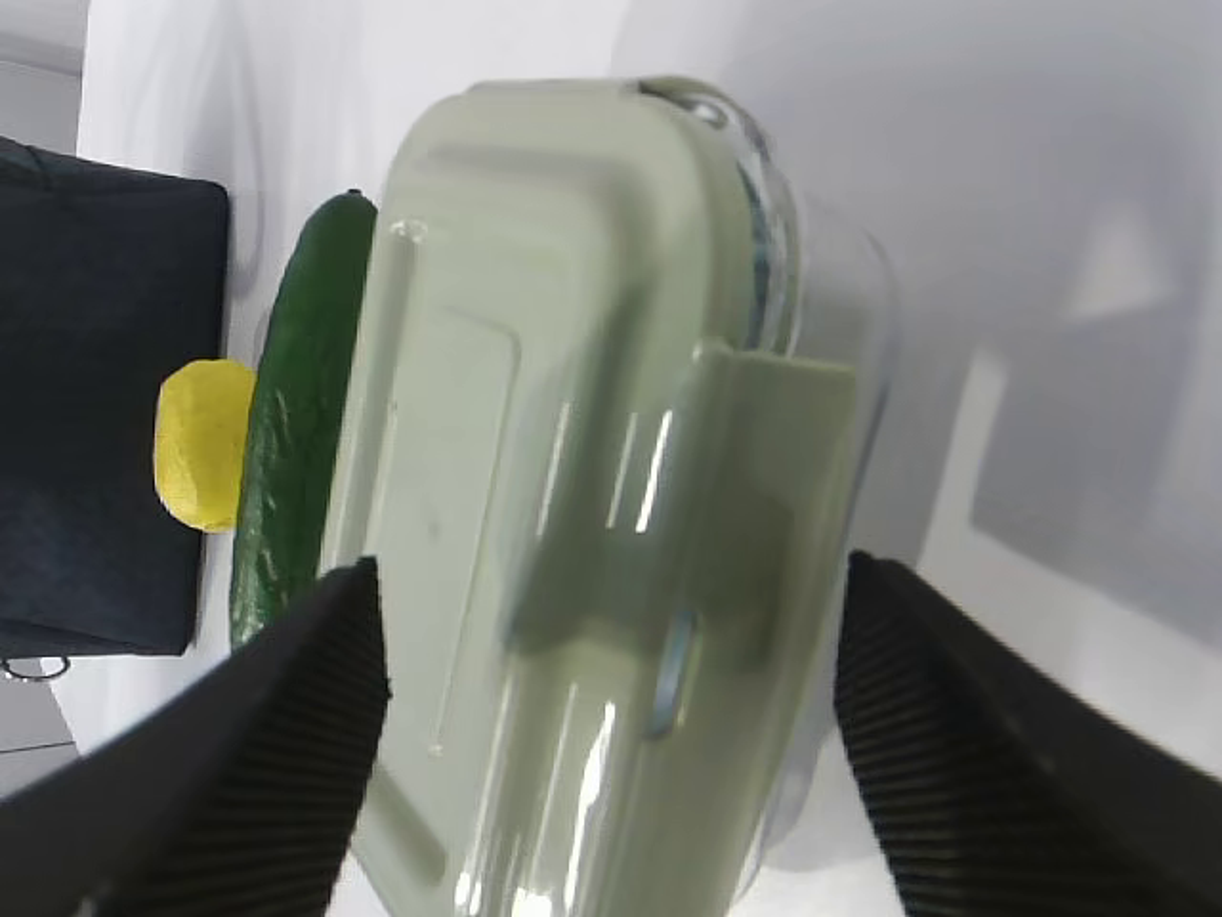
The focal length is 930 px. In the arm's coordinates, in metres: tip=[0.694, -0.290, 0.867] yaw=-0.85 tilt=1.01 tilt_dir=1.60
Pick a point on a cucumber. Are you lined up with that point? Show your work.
Cucumber: at (316, 314)
Where the gripper would land if it went straight down: (612, 619)
Gap right in the image ≈ -0.178 m
Gap up in the image ≈ 0.083 m
Image right, in the arm's axes = (cos(yaw), sin(yaw)) = (cos(-0.85), sin(-0.85)) = (0.660, -0.751)
Image up, in the arm's axes = (-sin(yaw), cos(yaw)) = (0.751, 0.660)
Move = gap right × image right + gap up × image up = -0.178 × (0.660, -0.751) + 0.083 × (0.751, 0.660) = (-0.055, 0.188) m
New position = tip + move = (0.694, -0.290) + (-0.055, 0.188) = (0.639, -0.102) m
Length of the move = √((-0.055)² + 0.188²) = 0.196 m
Lined up (within 0.02 m)? 0.196 ≥ 0.02, so no
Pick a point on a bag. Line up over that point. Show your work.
Bag: at (111, 253)
Where the gripper would land if it went straight down: (612, 619)
Gap right in the image ≈ -0.361 m
Gap up in the image ≈ 0.147 m
Image right, in the arm's axes = (cos(yaw), sin(yaw)) = (cos(-0.85), sin(-0.85)) = (0.660, -0.751)
Image up, in the arm's axes = (-sin(yaw), cos(yaw)) = (0.751, 0.660)
Move = gap right × image right + gap up × image up = -0.361 × (0.660, -0.751) + 0.147 × (0.751, 0.660) = (-0.128, 0.368) m
New position = tip + move = (0.694, -0.290) + (-0.128, 0.368) = (0.566, 0.078) m
Length of the move = √((-0.128)² + 0.368²) = 0.390 m
Lined up before moving (within 0.02 m)? 0.390 ≥ 0.02, so no
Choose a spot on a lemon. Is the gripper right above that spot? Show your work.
Lemon: at (205, 396)
Where the gripper would land if it went straight down: (612, 619)
Gap right in the image ≈ -0.287 m
Gap up in the image ≈ 0.073 m
Image right, in the arm's axes = (cos(yaw), sin(yaw)) = (cos(-0.85), sin(-0.85)) = (0.660, -0.751)
Image up, in the arm's axes = (-sin(yaw), cos(yaw)) = (0.751, 0.660)
Move = gap right × image right + gap up × image up = -0.287 × (0.660, -0.751) + 0.073 × (0.751, 0.660) = (-0.135, 0.264) m
New position = tip + move = (0.694, -0.290) + (-0.135, 0.264) = (0.559, -0.026) m
Length of the move = √((-0.135)² + 0.264²) = 0.297 m
Lined up (within 0.02 m)? 0.297 ≥ 0.02, so no
